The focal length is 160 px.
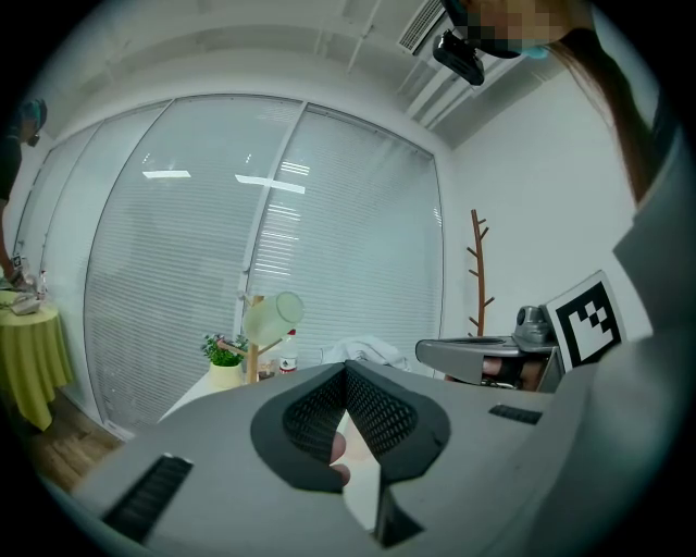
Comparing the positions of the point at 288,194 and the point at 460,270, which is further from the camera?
the point at 460,270

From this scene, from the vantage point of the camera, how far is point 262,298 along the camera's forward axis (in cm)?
30.6

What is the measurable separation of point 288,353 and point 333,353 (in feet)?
0.625

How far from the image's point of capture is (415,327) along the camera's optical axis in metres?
0.877

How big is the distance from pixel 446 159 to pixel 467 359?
1772 mm

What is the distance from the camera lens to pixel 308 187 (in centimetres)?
75.0

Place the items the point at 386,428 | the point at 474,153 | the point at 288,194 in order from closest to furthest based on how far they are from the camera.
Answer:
the point at 386,428
the point at 288,194
the point at 474,153

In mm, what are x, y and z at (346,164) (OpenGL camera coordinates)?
(-11, 653, -837)

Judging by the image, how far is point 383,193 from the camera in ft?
2.939

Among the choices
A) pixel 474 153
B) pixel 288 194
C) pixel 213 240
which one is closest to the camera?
pixel 213 240

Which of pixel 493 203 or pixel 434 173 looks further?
pixel 434 173

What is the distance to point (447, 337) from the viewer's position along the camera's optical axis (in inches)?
36.29

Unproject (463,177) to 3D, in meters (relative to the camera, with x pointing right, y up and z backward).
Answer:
(0.994, 0.862, -1.111)

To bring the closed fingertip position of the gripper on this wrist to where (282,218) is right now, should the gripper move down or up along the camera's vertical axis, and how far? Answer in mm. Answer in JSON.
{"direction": "up", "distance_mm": 327}

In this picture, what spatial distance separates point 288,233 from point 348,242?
0.935ft

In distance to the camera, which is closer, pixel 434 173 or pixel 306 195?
pixel 306 195

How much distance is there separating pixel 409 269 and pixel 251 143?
3.687ft

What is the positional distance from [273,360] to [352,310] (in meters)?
0.404

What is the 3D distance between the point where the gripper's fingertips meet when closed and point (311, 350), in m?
0.658

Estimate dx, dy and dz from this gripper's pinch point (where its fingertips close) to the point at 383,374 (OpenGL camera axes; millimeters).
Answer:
(12, -1, 27)

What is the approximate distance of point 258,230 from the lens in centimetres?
64.8

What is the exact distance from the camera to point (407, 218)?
3.061 ft

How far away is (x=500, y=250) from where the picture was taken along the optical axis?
0.805 meters

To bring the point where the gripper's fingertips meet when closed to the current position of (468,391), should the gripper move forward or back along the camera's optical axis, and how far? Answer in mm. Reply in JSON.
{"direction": "back", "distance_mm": 53}

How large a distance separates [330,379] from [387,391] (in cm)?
3.4

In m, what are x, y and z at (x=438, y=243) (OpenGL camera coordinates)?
(0.605, 0.232, -1.003)

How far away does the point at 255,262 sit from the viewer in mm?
640
